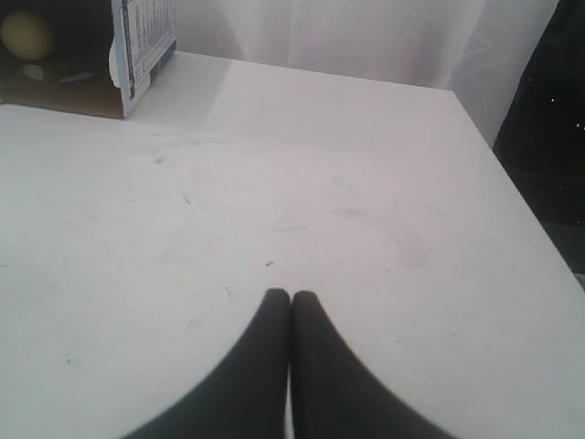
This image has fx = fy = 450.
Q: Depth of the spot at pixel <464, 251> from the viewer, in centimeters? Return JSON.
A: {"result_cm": 38.5}
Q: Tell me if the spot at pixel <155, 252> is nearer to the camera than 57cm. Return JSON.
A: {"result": true}
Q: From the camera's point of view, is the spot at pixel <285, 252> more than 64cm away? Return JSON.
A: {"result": false}
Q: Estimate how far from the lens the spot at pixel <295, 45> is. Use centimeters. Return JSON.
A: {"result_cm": 77.2}
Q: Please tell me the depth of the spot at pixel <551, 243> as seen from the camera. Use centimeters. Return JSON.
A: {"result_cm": 40.7}
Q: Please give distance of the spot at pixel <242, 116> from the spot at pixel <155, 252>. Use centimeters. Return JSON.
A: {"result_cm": 26.1}
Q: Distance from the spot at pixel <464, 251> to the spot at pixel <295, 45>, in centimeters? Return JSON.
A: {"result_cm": 51.5}
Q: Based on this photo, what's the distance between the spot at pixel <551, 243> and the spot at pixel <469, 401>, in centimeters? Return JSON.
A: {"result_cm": 20.4}
